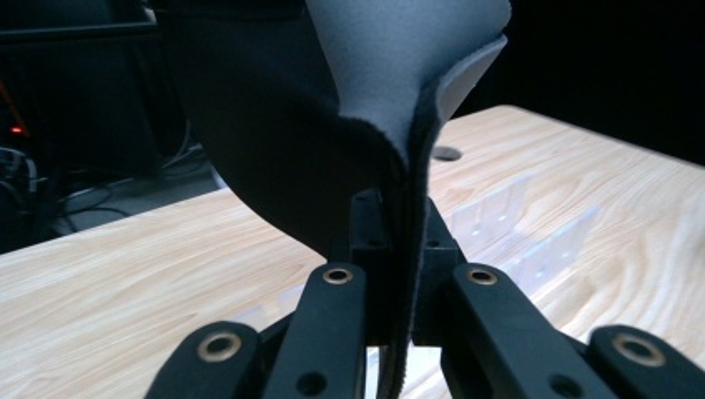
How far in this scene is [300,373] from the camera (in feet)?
0.167

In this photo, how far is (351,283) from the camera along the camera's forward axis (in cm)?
7.1

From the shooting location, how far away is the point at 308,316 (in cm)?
6.2
